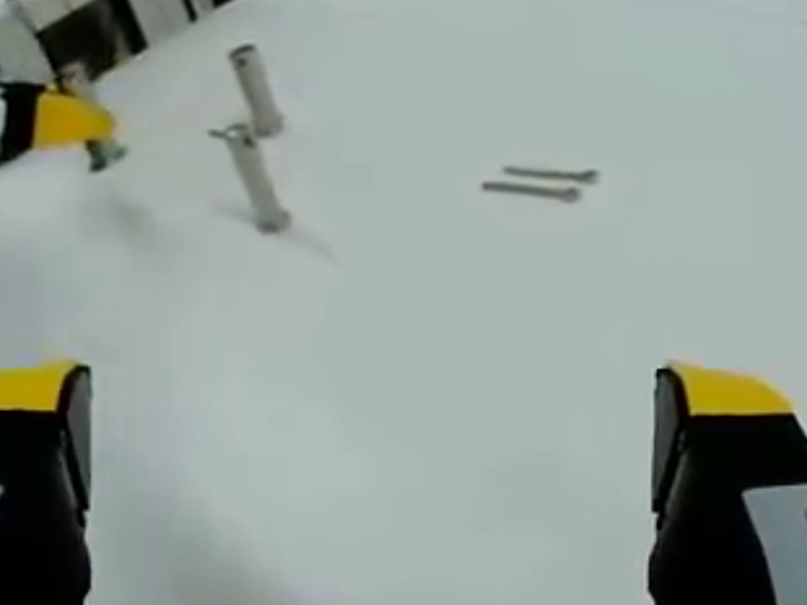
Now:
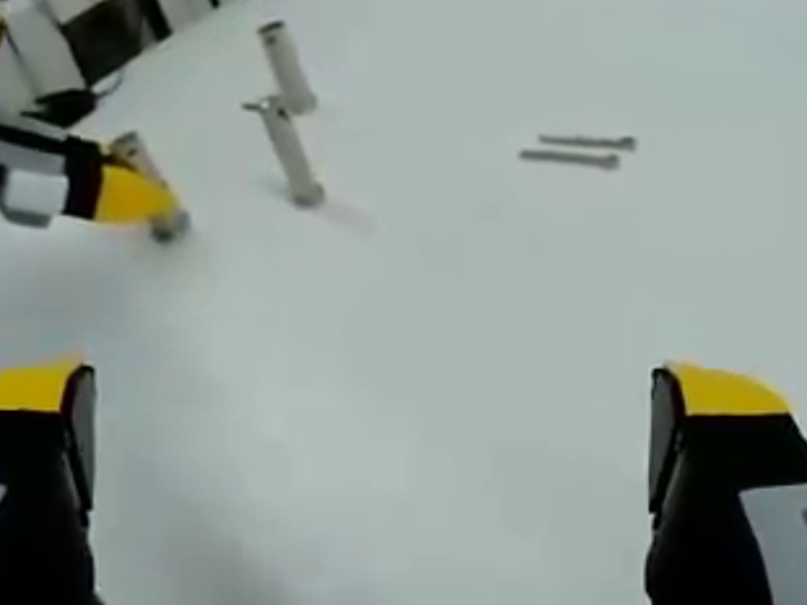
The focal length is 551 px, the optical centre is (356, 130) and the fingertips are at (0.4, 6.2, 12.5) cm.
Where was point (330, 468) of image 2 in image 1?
[293, 486]
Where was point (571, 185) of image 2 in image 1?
[536, 215]
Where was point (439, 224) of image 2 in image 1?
[402, 252]
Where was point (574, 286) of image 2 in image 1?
[535, 316]
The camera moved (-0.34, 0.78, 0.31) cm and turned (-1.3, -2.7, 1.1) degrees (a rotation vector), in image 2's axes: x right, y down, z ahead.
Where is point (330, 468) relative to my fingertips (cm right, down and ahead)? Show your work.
Match in image 1: (293, 486)
Lens distortion: too large to triangulate
Depth by eye ≈ 16.5 cm
Right of the camera ≈ -0.9 cm
Down from the camera ≈ 11.7 cm
From the fingertips = (right, down, depth) - fingertips = (-0.9, 11.7, 16.5) - (0.4, 6.2, 12.5) = (-1.3, 5.5, 4.0) cm
Would closing now pinch that exact spot? no
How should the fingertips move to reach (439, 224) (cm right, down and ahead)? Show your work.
Match in image 1: (402, 252)
Lens distortion: too large to triangulate
Depth by eye ≈ 25.8 cm
Right of the camera ≈ 4.0 cm
Down from the camera ≈ 4.5 cm
From the fingertips = (right, down, depth) - fingertips = (4.0, 4.5, 25.8) - (0.4, 6.2, 12.5) = (3.6, -1.7, 13.3) cm
Would closing now pinch that exact spot? no
